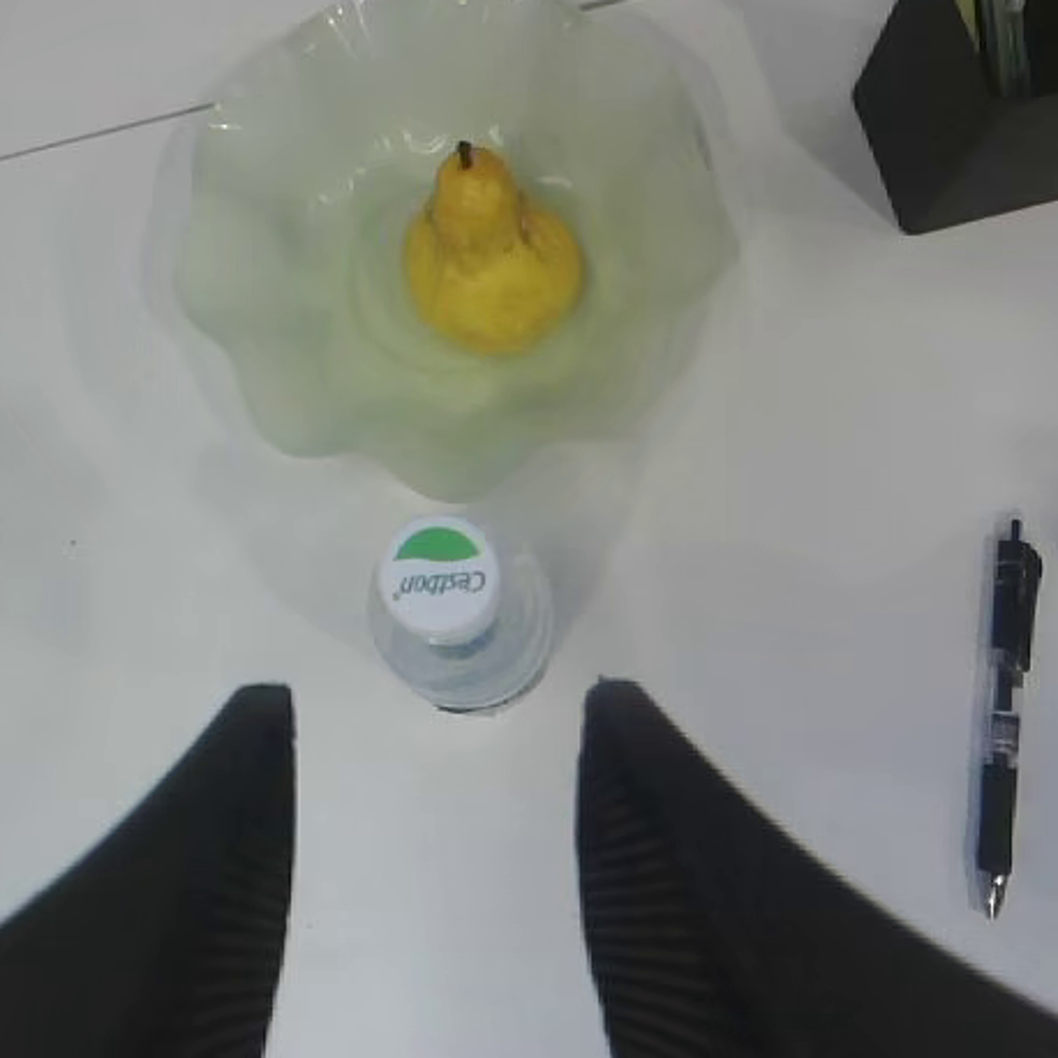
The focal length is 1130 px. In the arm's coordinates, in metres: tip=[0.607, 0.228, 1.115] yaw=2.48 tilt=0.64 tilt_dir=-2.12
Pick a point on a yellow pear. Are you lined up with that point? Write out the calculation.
Yellow pear: pixel (490, 262)
Where the gripper would land if lowered vertically: (496, 772)
Offset right in the picture ≈ 0.002 m
Offset up in the picture ≈ 0.186 m
Picture right, in the arm's axes = (cos(yaw), sin(yaw)) = (cos(2.48), sin(2.48)) = (-0.789, 0.614)
Picture up, in the arm's axes = (-sin(yaw), cos(yaw)) = (-0.614, -0.789)
Move = offset right · picture right + offset up · picture up = 0.002 · (-0.789, 0.614) + 0.186 · (-0.614, -0.789) = (-0.116, -0.146) m
Goal = tip + move = (0.607, 0.228) + (-0.116, -0.146) = (0.491, 0.082) m
Length of the move = √((-0.116)² + (-0.146)²) = 0.186 m
Lined up (within 0.02 m)? 0.186 ≥ 0.02, so no
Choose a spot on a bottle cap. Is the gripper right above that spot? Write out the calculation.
Bottle cap: pixel (440, 567)
Where the gripper would land if lowered vertically: (496, 772)
Offset right in the picture ≈ -0.009 m
Offset up in the picture ≈ 0.050 m
Picture right, in the arm's axes = (cos(yaw), sin(yaw)) = (cos(2.48), sin(2.48)) = (-0.789, 0.614)
Picture up, in the arm's axes = (-sin(yaw), cos(yaw)) = (-0.614, -0.789)
Move = offset right · picture right + offset up · picture up = -0.009 · (-0.789, 0.614) + 0.050 · (-0.614, -0.789) = (-0.024, -0.045) m
Goal = tip + move = (0.607, 0.228) + (-0.024, -0.045) = (0.583, 0.183) m
Length of the move = √((-0.024)² + (-0.045)²) = 0.051 m
Lined up (within 0.02 m)? 0.051 ≥ 0.02, so no
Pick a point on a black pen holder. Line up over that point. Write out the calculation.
Black pen holder: pixel (962, 151)
Where the gripper would land if lowered vertically: (496, 772)
Offset right in the picture ≈ 0.175 m
Offset up in the picture ≈ 0.221 m
Picture right, in the arm's axes = (cos(yaw), sin(yaw)) = (cos(2.48), sin(2.48)) = (-0.789, 0.614)
Picture up, in the arm's axes = (-sin(yaw), cos(yaw)) = (-0.614, -0.789)
Move = offset right · picture right + offset up · picture up = 0.175 · (-0.789, 0.614) + 0.221 · (-0.614, -0.789) = (-0.274, -0.067) m
Goal = tip + move = (0.607, 0.228) + (-0.274, -0.067) = (0.333, 0.161) m
Length of the move = √((-0.274)² + (-0.067)²) = 0.282 m
Lined up to begin with (within 0.02 m)? 0.282 ≥ 0.02, so no
